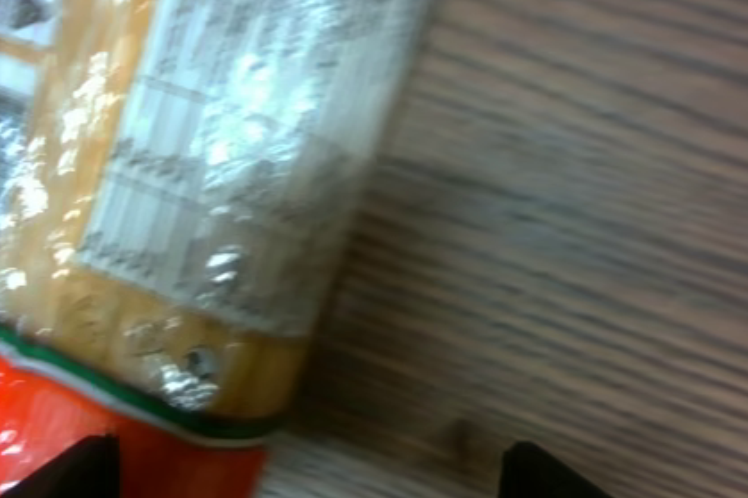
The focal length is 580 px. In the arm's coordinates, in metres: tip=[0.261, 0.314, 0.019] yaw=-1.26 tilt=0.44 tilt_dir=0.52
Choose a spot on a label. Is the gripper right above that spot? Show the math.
Label: at (16, 15)
Where the gripper would land: (326, 423)
Gap right in the picture ≈ -0.051 m
Gap up in the picture ≈ 0.076 m
Picture right, in the arm's axes = (cos(yaw), sin(yaw)) = (cos(-1.26), sin(-1.26)) = (0.306, -0.952)
Picture up, in the arm's axes = (-sin(yaw), cos(yaw)) = (0.952, 0.306)
Move = gap right × picture right + gap up × picture up = -0.051 × (0.306, -0.952) + 0.076 × (0.952, 0.306) = (0.057, 0.072) m
New position = tip + move = (0.261, 0.314) + (0.057, 0.072) = (0.318, 0.386) m
Distance to move = √(0.057² + 0.072²) = 0.092 m
Lined up (within 0.02 m)? 0.092 ≥ 0.02, so no
